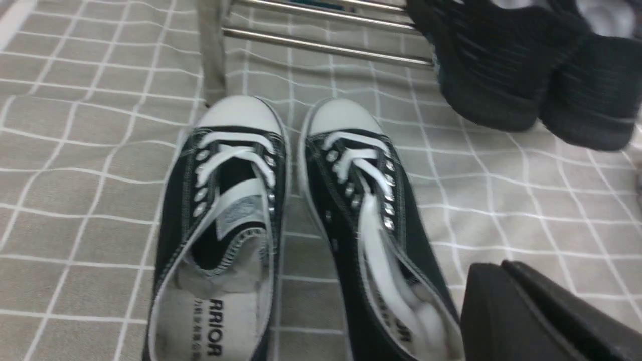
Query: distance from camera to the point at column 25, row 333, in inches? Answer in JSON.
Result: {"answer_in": 10.9}
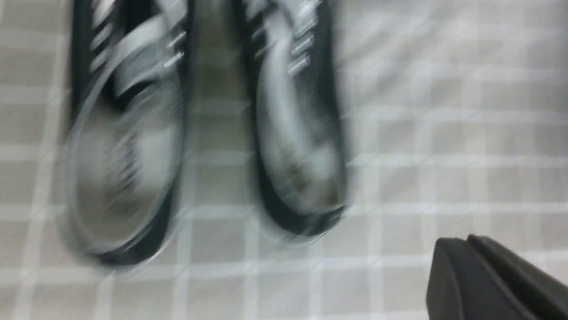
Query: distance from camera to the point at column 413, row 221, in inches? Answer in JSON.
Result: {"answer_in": 14.2}
